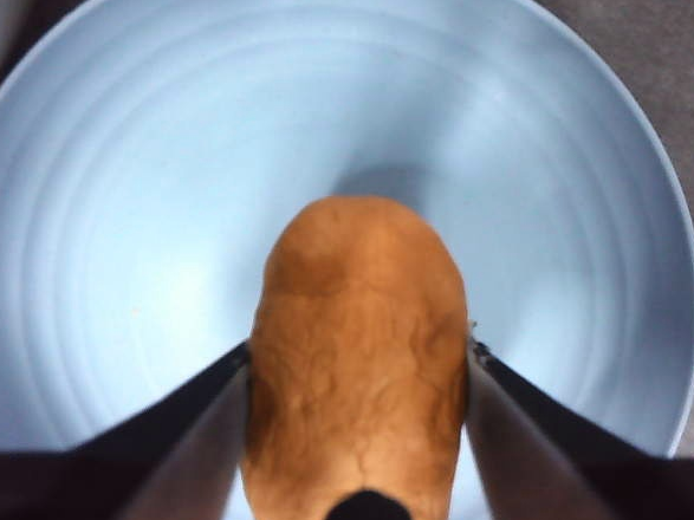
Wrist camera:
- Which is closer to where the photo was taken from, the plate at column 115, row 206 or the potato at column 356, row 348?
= potato
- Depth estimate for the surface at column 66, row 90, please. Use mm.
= 137
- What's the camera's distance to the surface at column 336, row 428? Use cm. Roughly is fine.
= 10
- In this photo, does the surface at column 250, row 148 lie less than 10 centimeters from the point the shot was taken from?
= no
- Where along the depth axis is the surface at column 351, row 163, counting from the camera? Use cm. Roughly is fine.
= 15
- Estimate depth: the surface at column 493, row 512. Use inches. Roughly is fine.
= 4
